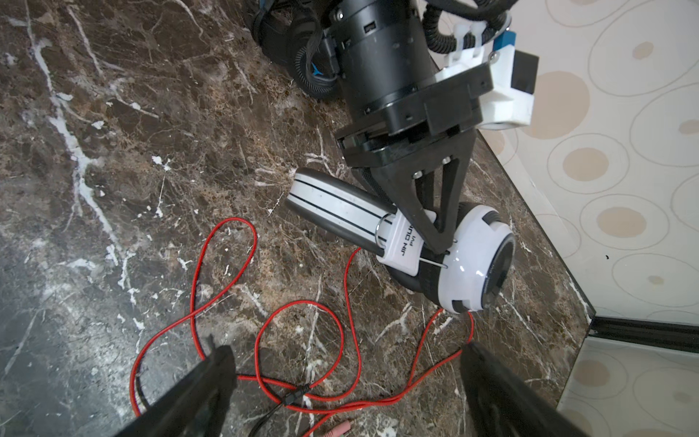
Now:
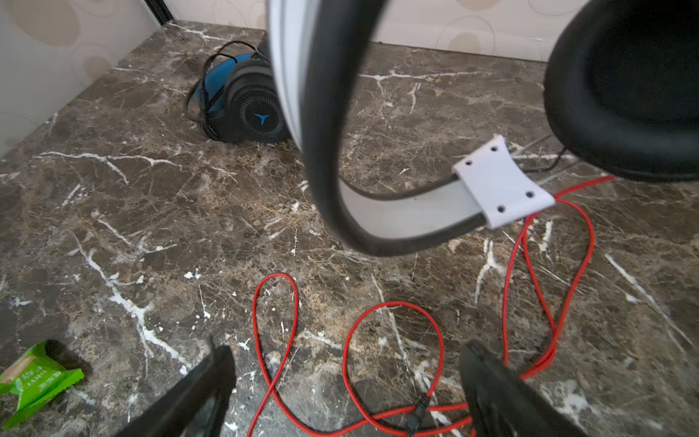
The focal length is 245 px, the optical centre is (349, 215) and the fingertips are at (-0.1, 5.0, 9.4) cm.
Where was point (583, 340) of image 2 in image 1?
[417, 401]
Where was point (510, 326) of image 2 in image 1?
[385, 369]
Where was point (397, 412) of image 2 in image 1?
[281, 384]
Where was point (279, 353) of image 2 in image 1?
[212, 289]
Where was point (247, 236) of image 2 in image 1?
[236, 165]
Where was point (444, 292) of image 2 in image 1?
[361, 322]
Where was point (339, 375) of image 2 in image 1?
[253, 335]
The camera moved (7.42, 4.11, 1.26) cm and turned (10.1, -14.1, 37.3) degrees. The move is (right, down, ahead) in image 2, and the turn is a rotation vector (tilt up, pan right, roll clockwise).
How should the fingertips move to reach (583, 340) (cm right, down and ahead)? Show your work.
In image 1: (417, 401)
Lens distortion: small, but non-square pixels can throw off triangulation
Estimated depth ≈ 22.0 cm
Right of the camera ≈ 21.1 cm
Down from the camera ≈ 10.6 cm
Offset = (right, down, depth) - fingertips = (21.1, 10.6, 22.0) - (-0.1, 5.0, 9.4) = (21.2, 5.6, 12.6) cm
Between the fingers? no
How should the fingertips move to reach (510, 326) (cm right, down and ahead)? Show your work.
In image 1: (385, 369)
Lens distortion: small, but non-square pixels can throw off triangulation
Estimated depth ≈ 23.1 cm
Right of the camera ≈ 15.3 cm
Down from the camera ≈ 9.8 cm
Offset = (right, down, depth) - fingertips = (15.3, 9.8, 23.1) - (-0.1, 5.0, 9.4) = (15.4, 4.8, 13.7) cm
Between the fingers? no
